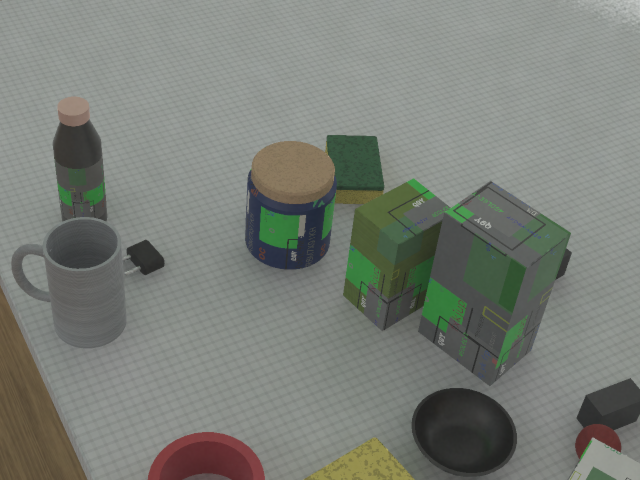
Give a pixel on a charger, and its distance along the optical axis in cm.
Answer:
[144,258], 107.4 cm

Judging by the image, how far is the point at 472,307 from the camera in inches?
38.32

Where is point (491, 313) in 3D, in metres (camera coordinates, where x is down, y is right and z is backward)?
(0.066, 0.154, -0.958)

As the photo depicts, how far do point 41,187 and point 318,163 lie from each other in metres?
0.318

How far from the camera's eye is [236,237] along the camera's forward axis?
44.38 inches

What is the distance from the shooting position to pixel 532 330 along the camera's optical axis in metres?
1.012

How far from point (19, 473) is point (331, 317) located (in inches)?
33.32

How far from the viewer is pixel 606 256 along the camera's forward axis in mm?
1151

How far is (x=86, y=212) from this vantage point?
1095 mm

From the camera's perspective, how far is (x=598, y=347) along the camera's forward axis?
41.62 inches

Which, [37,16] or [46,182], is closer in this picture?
[46,182]

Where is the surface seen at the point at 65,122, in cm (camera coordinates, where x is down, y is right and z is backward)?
(-11.3, -24.5, -102.4)

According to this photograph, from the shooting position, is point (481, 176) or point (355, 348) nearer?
point (355, 348)

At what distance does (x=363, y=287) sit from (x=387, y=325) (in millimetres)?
45

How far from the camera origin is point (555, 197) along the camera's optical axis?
121.4cm

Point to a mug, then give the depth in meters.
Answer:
[80,292], 0.951 meters

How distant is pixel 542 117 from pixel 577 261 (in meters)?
0.250

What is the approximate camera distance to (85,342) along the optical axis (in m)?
0.999

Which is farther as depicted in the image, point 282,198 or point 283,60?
point 283,60
